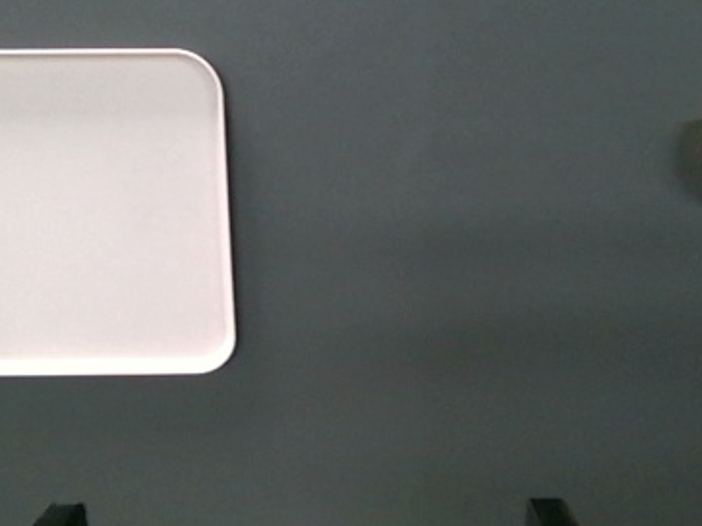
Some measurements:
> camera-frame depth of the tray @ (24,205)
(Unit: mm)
577
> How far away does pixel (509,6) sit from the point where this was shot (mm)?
544
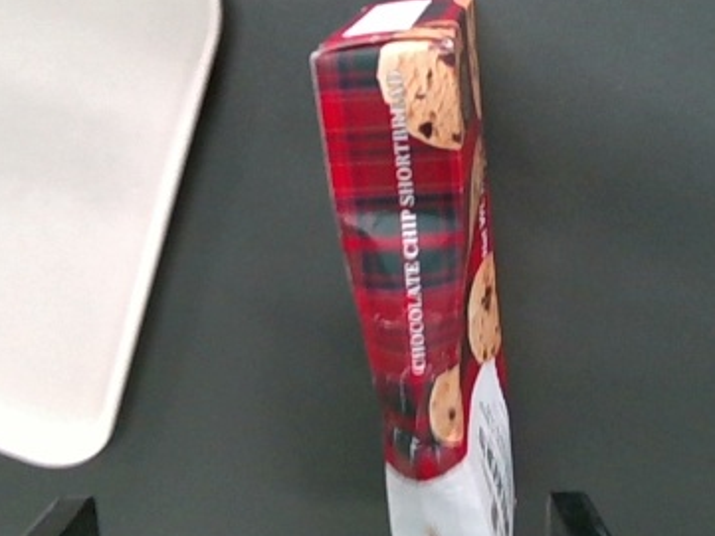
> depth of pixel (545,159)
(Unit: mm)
292
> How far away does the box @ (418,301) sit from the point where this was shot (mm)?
229
